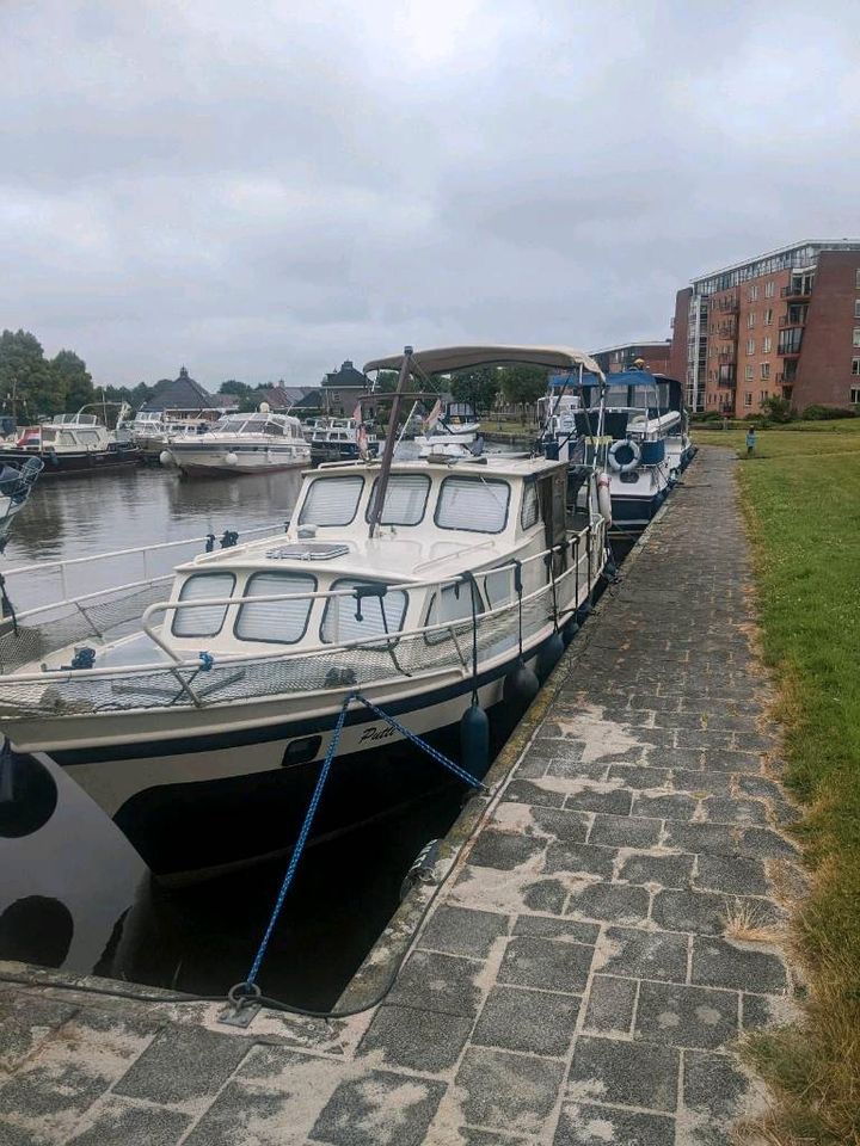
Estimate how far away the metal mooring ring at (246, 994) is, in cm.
434.4
